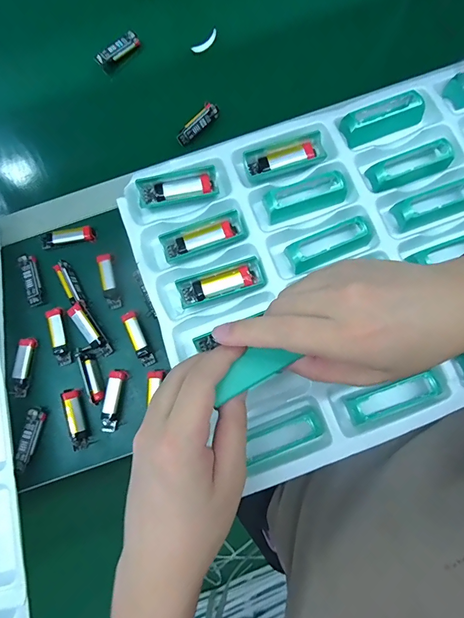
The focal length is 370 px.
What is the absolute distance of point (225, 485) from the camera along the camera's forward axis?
22.6 cm

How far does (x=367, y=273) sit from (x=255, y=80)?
939 mm

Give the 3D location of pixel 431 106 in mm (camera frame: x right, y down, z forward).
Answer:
(204, -207, 378)

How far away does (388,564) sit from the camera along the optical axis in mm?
235

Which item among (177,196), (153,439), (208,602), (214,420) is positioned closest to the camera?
(153,439)

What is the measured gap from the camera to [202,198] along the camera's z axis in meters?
0.37

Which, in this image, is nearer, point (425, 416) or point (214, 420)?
point (214, 420)

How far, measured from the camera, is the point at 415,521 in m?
0.26

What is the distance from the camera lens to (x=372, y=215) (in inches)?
13.94

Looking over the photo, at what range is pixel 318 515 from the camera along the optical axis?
0.38 meters

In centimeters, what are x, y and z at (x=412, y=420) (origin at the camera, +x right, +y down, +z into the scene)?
(15.5, 9.6, 31.9)

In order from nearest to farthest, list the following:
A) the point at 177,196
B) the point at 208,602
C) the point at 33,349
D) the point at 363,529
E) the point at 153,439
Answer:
the point at 153,439
the point at 363,529
the point at 177,196
the point at 33,349
the point at 208,602

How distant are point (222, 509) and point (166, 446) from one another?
0.06 metres

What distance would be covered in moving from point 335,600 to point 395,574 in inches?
1.74

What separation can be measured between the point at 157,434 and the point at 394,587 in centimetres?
16.7

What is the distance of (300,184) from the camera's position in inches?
14.46

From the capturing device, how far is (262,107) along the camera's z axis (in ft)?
3.37

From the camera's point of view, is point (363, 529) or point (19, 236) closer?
point (363, 529)

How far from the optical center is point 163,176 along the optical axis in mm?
367

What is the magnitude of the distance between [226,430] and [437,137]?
35.0cm

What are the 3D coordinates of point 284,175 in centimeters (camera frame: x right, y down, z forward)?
(5.2, -13.3, 36.8)

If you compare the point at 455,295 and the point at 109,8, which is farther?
the point at 109,8

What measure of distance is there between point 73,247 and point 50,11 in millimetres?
470
